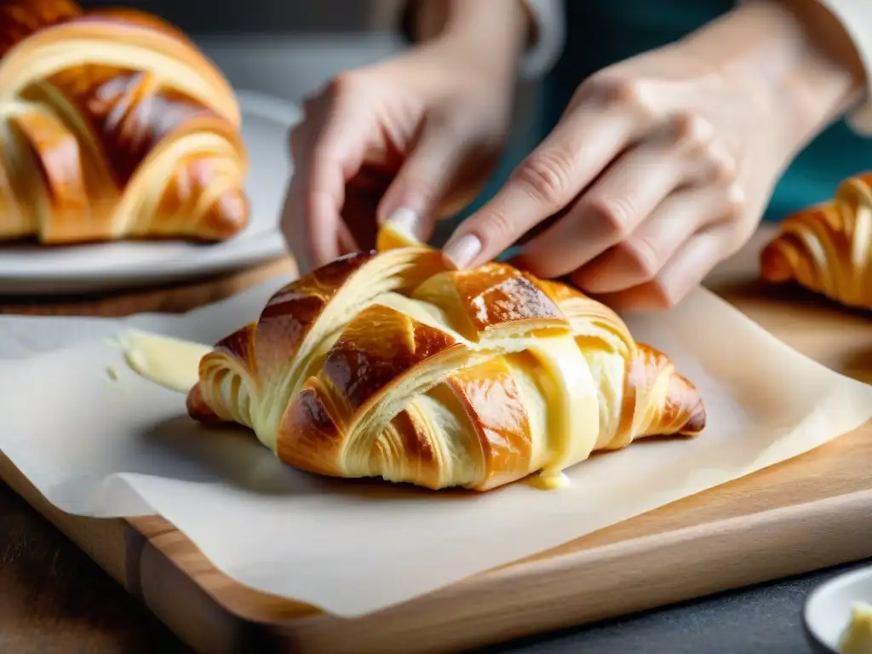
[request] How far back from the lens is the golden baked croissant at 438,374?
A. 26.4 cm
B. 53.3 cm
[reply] B. 53.3 cm
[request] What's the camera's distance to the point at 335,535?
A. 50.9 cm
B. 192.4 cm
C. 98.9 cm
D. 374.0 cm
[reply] A. 50.9 cm
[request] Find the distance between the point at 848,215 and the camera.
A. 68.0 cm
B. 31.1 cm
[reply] A. 68.0 cm
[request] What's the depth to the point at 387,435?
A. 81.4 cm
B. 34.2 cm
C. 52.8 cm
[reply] C. 52.8 cm
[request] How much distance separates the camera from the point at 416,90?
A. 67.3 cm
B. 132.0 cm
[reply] A. 67.3 cm
